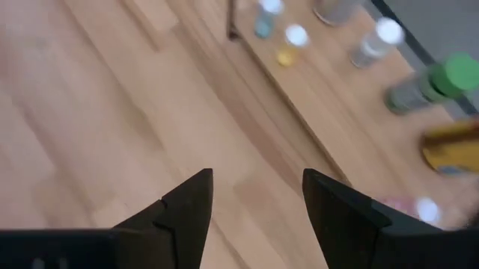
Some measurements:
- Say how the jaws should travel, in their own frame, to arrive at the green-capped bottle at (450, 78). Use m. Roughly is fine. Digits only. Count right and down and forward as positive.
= (0.23, -0.02, 0.18)
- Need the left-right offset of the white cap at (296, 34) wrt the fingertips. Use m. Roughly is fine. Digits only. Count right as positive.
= 0.06
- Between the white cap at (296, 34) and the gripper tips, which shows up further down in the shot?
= the gripper tips
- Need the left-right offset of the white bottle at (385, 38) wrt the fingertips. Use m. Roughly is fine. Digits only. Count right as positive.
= 0.18
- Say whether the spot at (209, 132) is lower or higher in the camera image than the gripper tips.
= higher
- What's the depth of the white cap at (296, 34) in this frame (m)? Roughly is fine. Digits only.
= 0.30
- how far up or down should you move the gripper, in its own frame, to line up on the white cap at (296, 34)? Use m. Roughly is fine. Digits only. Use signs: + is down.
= -0.07
